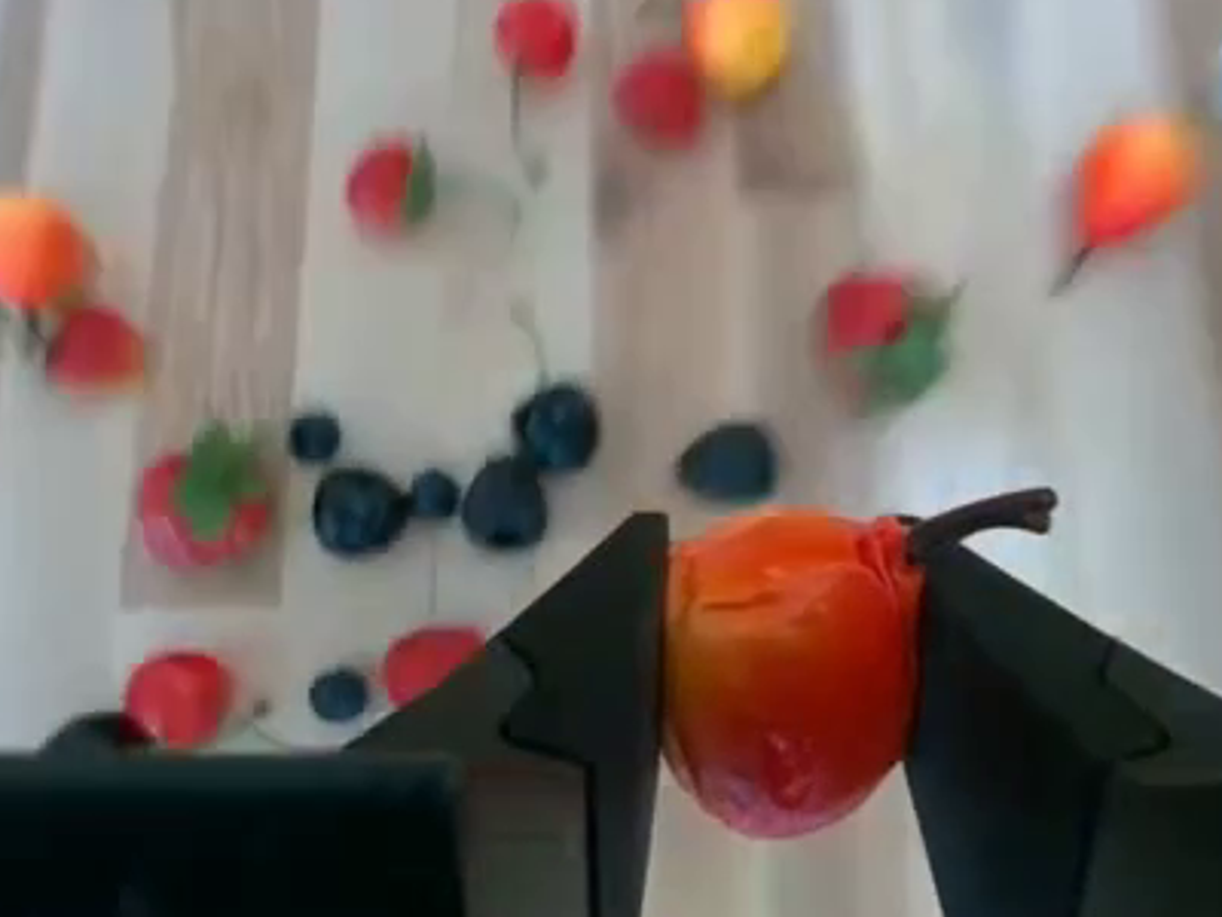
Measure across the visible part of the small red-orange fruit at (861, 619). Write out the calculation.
Real span ≈ 2.4 cm
Edges: (854, 519), (874, 787)
Span in the image = √((874 − 854)² + (787 − 519)²) = 269 px
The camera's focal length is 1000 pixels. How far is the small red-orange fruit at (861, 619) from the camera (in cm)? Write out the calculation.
Distance from the camera = focal length × real span / span in the image = 1000 × 2.4 / 269 = 8.9 cm
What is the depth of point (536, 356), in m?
0.286
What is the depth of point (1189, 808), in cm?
5.1
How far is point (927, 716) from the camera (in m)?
0.087
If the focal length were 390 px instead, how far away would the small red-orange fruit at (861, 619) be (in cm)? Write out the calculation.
Distance from the camera = focal length × real span / span in the image = 390 × 2.4 / 269 = 3.5 cm
